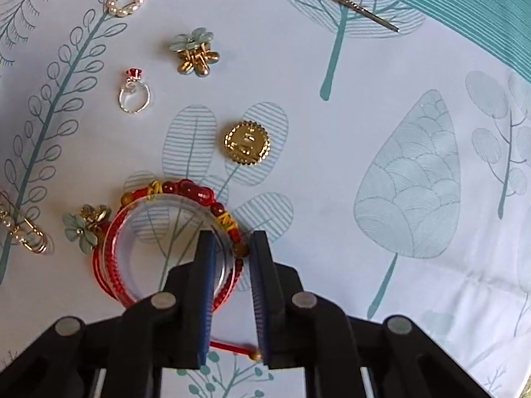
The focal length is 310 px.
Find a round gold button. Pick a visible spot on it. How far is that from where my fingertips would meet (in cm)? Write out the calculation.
Where the fingertips would meet: at (234, 245), depth: about 12.9 cm
Round gold button: at (246, 143), depth: about 13.4 cm
Ahead = object depth - fingertip depth = 13.4 - 12.9 = 0.5 cm
Right of the fingertips: about 0.5 cm
Down from the fingertips: about -4.3 cm
Distance = sqrt(ahead^2 + right^2 + down^2) = sqrt(0.5^2 + 0.5^2 + (-4.3)^2) = 4.4 cm
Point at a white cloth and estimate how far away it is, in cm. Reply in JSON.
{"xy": [425, 124], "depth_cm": 13.6}
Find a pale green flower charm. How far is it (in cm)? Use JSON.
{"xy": [80, 225], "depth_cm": 13.6}
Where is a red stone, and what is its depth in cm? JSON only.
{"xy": [134, 94], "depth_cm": 14.7}
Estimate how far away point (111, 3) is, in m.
0.157
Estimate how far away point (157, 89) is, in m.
0.147
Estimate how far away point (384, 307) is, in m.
0.120
